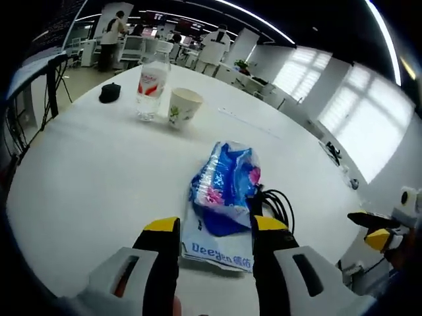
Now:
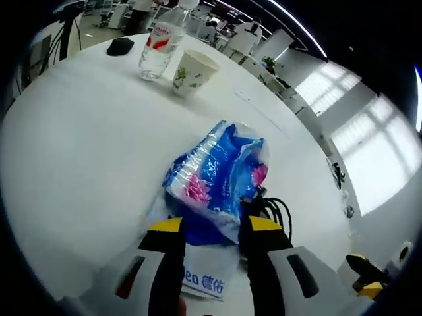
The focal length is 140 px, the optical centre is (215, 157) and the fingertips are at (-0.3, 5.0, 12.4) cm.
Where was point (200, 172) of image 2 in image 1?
[212, 185]
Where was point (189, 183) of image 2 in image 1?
[207, 193]
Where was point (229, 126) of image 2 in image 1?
[223, 145]
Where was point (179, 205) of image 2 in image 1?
[204, 210]
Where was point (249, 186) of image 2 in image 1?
[249, 186]
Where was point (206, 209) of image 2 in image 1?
[224, 207]
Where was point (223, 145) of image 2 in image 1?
[223, 161]
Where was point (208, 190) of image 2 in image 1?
[221, 195]
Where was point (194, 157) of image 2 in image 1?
[205, 175]
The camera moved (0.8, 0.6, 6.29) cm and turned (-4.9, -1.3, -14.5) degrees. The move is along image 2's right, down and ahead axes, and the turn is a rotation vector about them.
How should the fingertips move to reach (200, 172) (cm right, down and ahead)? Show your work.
Same point in image 1: (212, 185)
Lens distortion: small
Corrected for the turn = (212, 185) rotated by (4.9, 1.3, 14.5) degrees = (210, 172)
Parallax in x = 210 − 200 = 10 px
Pixels from centre = 210 − 215 = -5 px
Depth = (focal length × move right − pixels from centre × move ahead) ÷ parallax = (140 × 0.8 − (-5) × 6.29) ÷ 10 = (112 − (-31.45)) ÷ 10 = 143.45 ÷ 10 = 14.3 cm
Right of the camera = (x − centre x) × depth ÷ focal length = (200 − 215) × 14.3 ÷ 140 = -1.5 cm
Down from the camera = (y − centre y) × depth ÷ focal length = (172 − 157) × 14.3 ÷ 140 = 1.5 cm
From the fingertips = (right, down, depth) − fingertips = (-1.5, 1.5, 14.3) − (-0.3, 5.0, 12.4) = (-1.2, -3.5, 1.9) cm
Between the fingers? no
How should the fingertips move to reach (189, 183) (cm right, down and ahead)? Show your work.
Same point in image 1: (207, 193)
Lens distortion: small
Corrected for the turn = (207, 193) rotated by (4.9, 1.3, 14.5) degrees = (203, 178)
Parallax in x = 203 − 189 = 14 px
Pixels from centre = 203 − 215 = -12 px
Depth = (focal length × move right − pixels from centre × move ahead) ÷ parallax = (140 × 0.8 − (-12) × 6.29) ÷ 14 = (112 − (-75.48)) ÷ 14 = 187.48 ÷ 14 = 13.4 cm
Right of the camera ≈ -2.6 cm
Down from the camera ≈ 2.6 cm
From the fingertips = (right, down, depth) − fingertips = (-2.6, 2.6, 13.4) − (-0.3, 5.0, 12.4) = (-2.3, -2.4, 1.0) cm
Between the fingers? no
